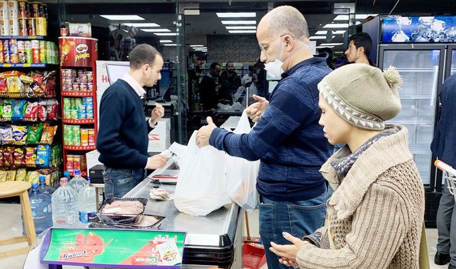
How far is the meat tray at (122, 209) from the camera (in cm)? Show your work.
Opposite edges: (97, 211), (144, 211)
Actual span ≈ 21.0 cm
Span in the image = 144 − 97 = 47 px
Focal length ≈ 400 px
Depth = focal length × actual span ÷ span in the image = 400 × 21.0 ÷ 47 = 178.7 cm
